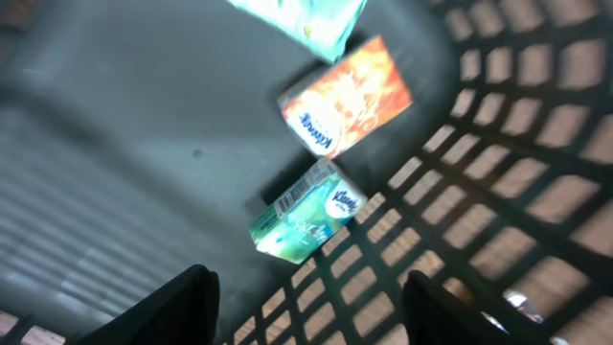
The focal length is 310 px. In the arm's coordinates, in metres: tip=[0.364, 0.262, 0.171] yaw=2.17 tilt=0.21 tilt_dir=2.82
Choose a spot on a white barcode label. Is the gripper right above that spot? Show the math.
White barcode label: at (301, 188)
Where the gripper would land: (273, 151)
Error right in the image ≈ 0.018 m
Error up in the image ≈ -0.020 m
Image right, in the arm's axes = (cos(yaw), sin(yaw)) = (cos(2.17), sin(2.17)) = (-0.564, 0.826)
Image up, in the arm's axes = (-sin(yaw), cos(yaw)) = (-0.826, -0.564)
Move = error right * image right + error up * image up = 0.018 * (-0.564, 0.826) + (-0.020) * (-0.826, -0.564) = (0.006, 0.026) m
Target = tip + move = (0.364, 0.262) + (0.006, 0.026) = (0.370, 0.288) m
Distance to move = sqrt(0.006^2 + 0.026^2) = 0.027 m
Lined up (within 0.02 m)? 0.027 >= 0.02, so no
